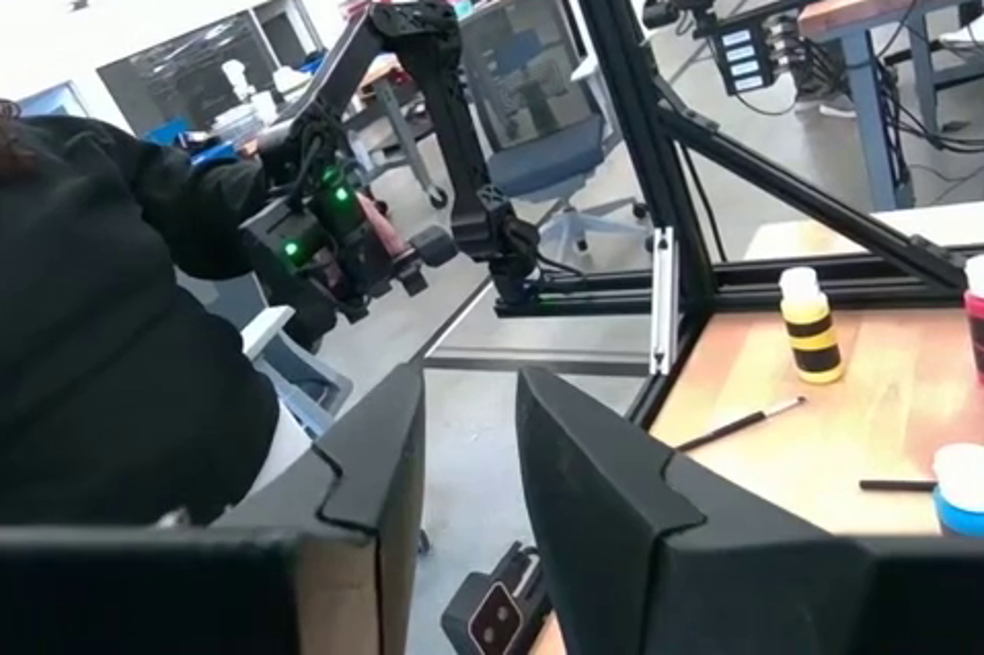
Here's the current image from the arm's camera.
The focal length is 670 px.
Query: Lateral offset, tool tip to the white cap @ (966, 463) (cm)? Round it.
Result: 27 centimetres right
Query: Where is the white cap @ (966, 463) vertically relative to where my hand is pointing, in the wrist camera image (cm)? Round it.
Result: 15 centimetres down
Query: From the fingertips, how far forward (along the gripper axis) is the white cap @ (966, 463) (cm)? Round it.
Result: 19 centimetres
